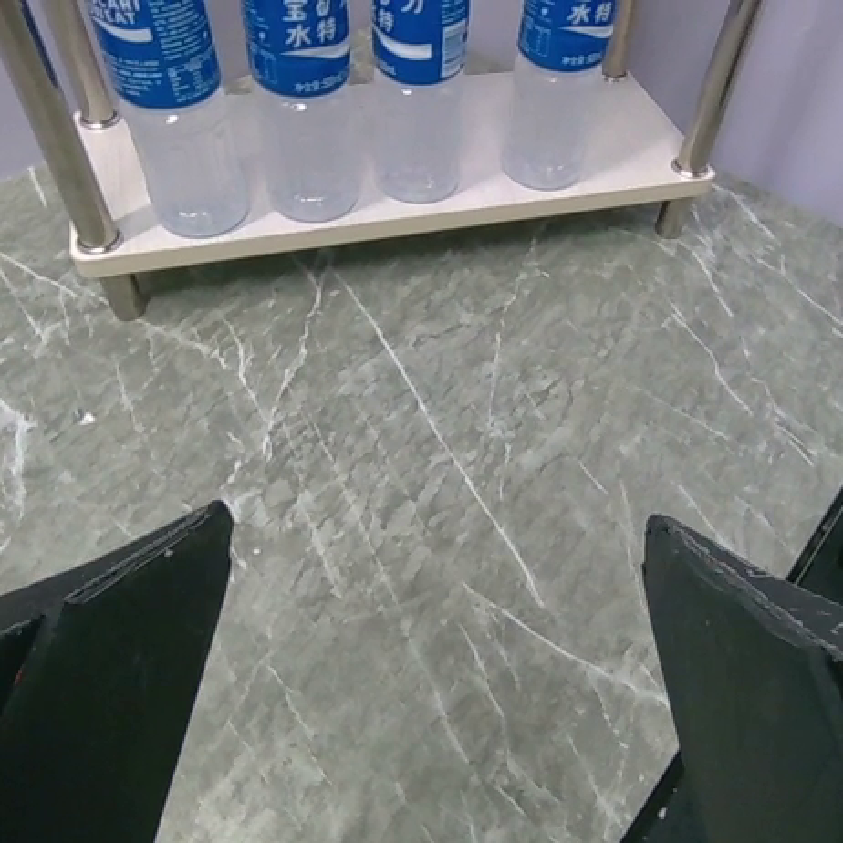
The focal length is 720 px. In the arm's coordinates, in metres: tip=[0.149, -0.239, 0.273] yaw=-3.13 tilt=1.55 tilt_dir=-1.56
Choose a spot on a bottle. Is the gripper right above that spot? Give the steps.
Bottle: pixel (157, 41)
Where the gripper would land: (406, 802)
Gap right in the picture ≈ -0.165 m
Gap up in the picture ≈ 0.339 m
Picture right, in the arm's axes = (cos(yaw), sin(yaw)) = (cos(-3.13), sin(-3.13)) = (-1.000, -0.012)
Picture up, in the arm's axes = (-sin(yaw), cos(yaw)) = (0.012, -1.000)
Move = gap right × picture right + gap up × picture up = -0.165 × (-1.000, -0.012) + 0.339 × (0.012, -1.000) = (0.169, -0.337) m
New position = tip + move = (0.149, -0.239) + (0.169, -0.337) = (0.318, -0.576) m
Length of the move = √(0.169² + (-0.337)²) = 0.377 m
Lined up (within 0.02 m)? 0.377 ≥ 0.02, so no
